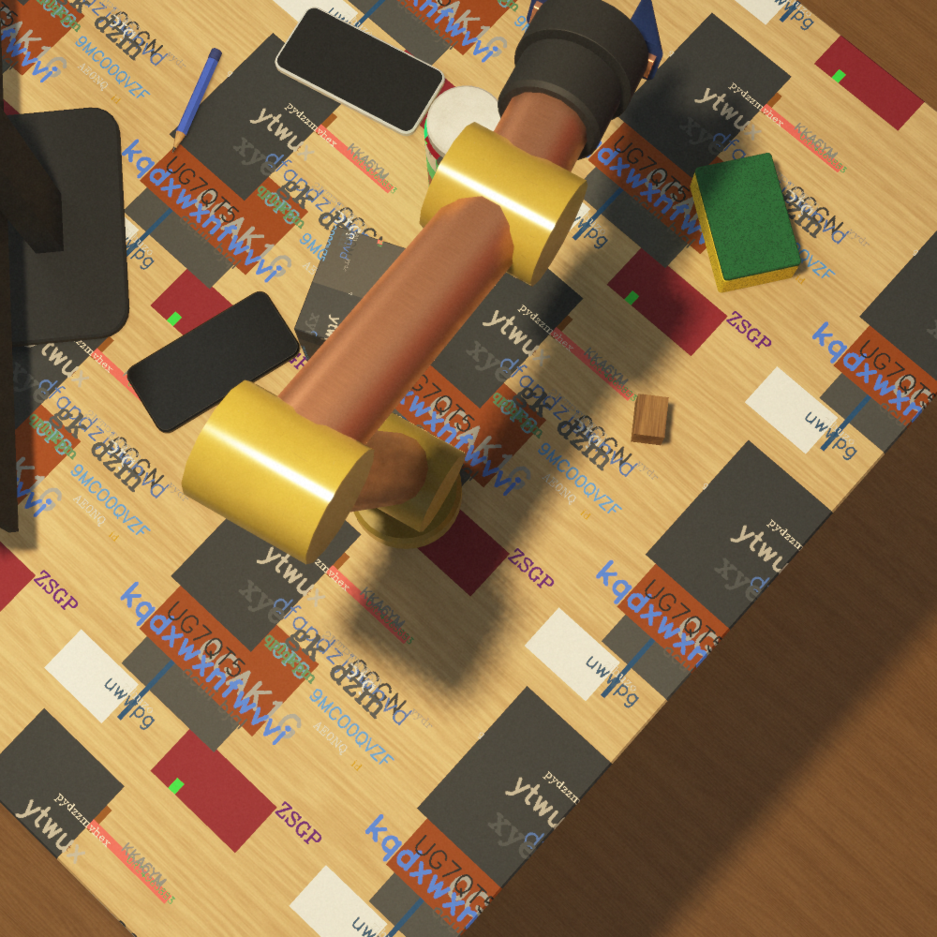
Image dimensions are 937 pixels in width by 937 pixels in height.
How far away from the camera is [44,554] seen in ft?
4.355

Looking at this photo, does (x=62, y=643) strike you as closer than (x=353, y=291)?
No

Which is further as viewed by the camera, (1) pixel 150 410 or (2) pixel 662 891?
(2) pixel 662 891

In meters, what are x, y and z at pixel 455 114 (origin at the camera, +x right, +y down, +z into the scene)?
(-0.010, -0.289, 1.253)

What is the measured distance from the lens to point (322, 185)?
1.397 m

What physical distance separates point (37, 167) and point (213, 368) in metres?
0.226

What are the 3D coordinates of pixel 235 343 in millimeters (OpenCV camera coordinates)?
(-206, -111, 1357)

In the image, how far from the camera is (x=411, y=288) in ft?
2.917

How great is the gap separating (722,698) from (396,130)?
43.93 inches

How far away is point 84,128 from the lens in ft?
4.594

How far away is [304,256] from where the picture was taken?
4.536 ft

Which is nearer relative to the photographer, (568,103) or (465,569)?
(568,103)

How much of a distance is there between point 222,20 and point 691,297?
509 millimetres

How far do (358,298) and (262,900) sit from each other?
0.500 metres

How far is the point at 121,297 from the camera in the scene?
53.76 inches

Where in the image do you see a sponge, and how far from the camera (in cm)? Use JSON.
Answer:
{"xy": [745, 222], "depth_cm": 134.3}

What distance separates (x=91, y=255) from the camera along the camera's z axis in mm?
1374

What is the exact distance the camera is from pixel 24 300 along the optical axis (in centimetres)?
136.6
